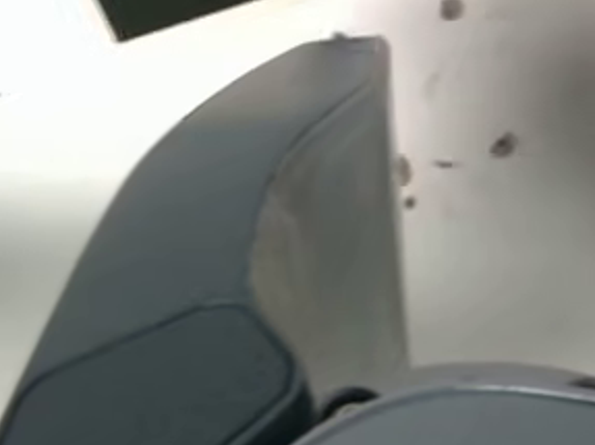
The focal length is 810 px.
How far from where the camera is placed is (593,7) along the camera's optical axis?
9.84 inches

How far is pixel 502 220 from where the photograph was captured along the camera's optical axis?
0.302 m

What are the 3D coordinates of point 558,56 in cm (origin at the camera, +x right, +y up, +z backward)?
(8.8, 5.6, -26.2)

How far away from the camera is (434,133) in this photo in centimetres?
28.4

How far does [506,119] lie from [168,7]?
0.122m

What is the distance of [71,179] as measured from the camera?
31.3cm

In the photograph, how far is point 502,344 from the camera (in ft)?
1.106

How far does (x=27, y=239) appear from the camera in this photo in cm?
33.2

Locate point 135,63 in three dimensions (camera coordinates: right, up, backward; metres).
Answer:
(-0.055, 0.055, -0.281)

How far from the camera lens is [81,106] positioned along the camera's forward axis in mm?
294

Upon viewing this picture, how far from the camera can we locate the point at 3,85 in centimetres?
29.3

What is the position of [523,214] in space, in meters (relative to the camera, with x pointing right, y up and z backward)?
(0.085, 0.003, -0.299)

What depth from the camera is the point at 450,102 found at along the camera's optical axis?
276mm

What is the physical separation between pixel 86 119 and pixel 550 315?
0.195 metres
